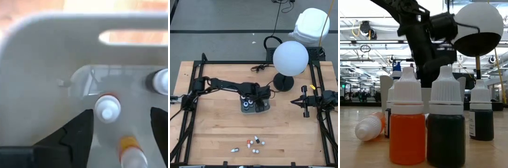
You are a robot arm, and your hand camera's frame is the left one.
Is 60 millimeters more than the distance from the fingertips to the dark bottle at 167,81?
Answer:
Yes.
